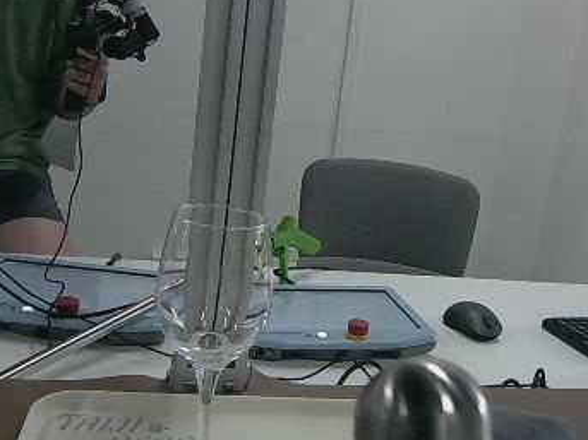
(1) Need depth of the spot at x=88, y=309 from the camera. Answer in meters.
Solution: Its depth is about 1.086 m.
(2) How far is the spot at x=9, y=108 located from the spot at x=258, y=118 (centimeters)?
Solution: I get 115.1 cm.
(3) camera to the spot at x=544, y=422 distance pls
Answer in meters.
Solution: Looks like 0.685 m.
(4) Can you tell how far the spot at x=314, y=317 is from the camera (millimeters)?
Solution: 1145 mm or so.
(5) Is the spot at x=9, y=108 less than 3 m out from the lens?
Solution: yep
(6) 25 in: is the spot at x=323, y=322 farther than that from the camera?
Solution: yep
